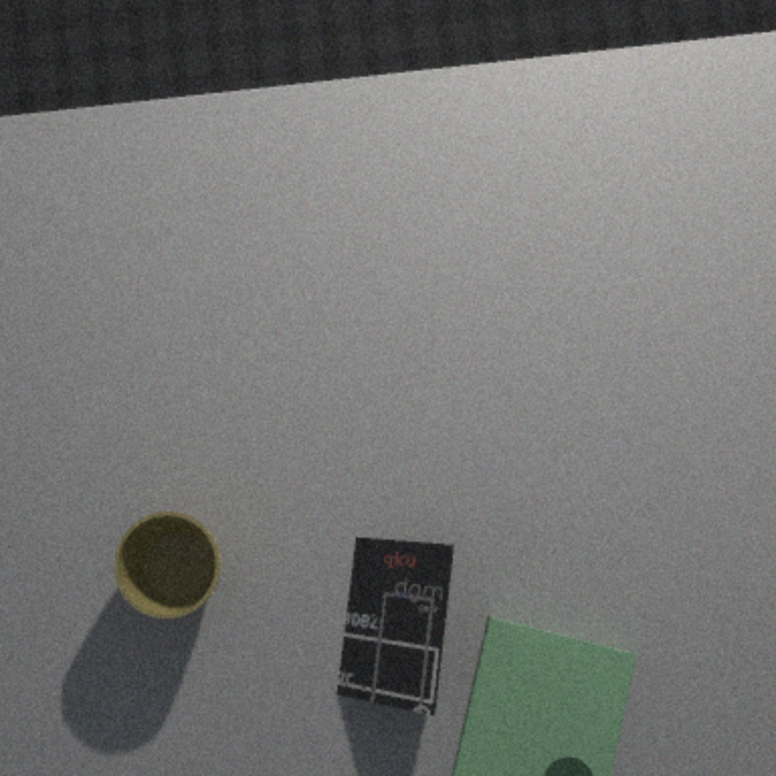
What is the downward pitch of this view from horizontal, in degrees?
81
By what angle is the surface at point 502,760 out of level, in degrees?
0
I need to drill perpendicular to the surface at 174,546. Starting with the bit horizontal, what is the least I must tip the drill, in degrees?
89
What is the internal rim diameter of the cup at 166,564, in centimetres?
5
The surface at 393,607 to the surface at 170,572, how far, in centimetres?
13
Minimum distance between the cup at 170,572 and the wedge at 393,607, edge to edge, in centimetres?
7
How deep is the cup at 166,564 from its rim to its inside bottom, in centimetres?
4
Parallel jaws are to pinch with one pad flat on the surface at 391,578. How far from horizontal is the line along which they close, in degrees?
43
